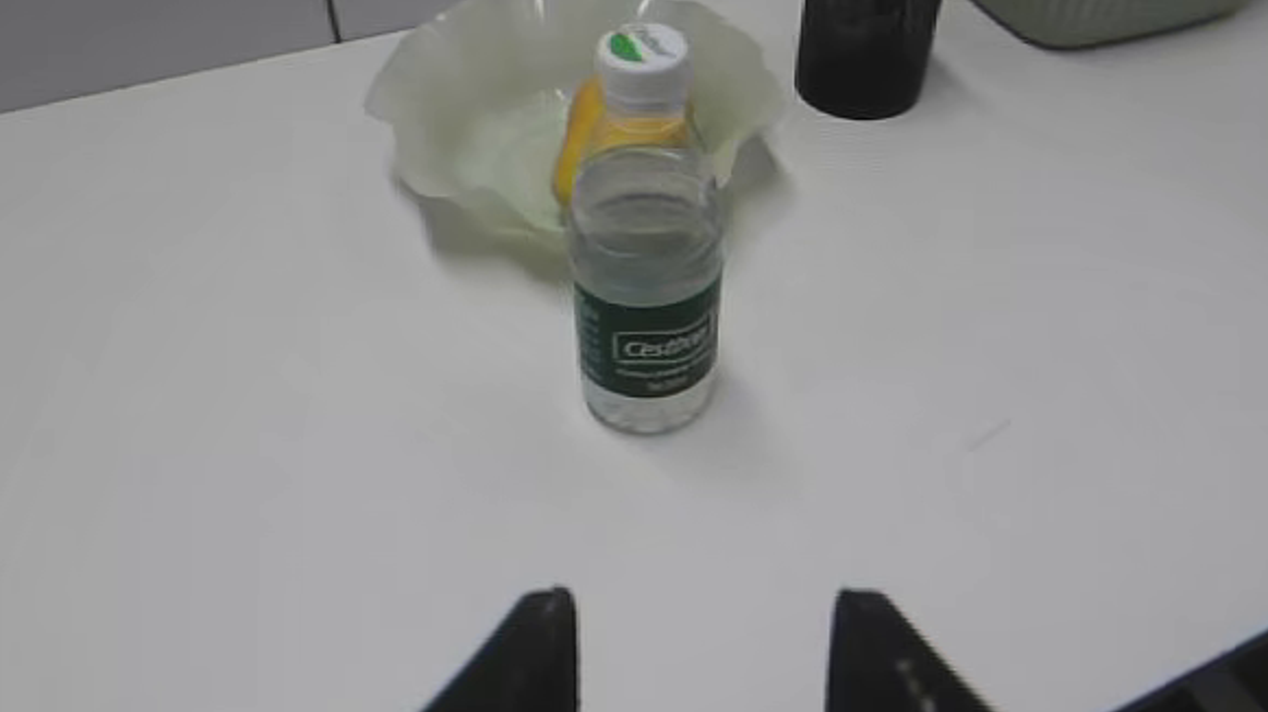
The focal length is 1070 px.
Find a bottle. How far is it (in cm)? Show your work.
Pixel: (644, 202)
Endpoints: (568, 229), (721, 229)
Size in pixels = 721 - 568 = 153 px
Real size ≈ 5.7 cm
Depth = focal length · real size / size in pixels = 1070 · 5.7 / 153 = 39.9 cm
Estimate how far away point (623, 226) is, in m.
0.386
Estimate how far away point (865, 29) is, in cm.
59.3
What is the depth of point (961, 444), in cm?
46.2
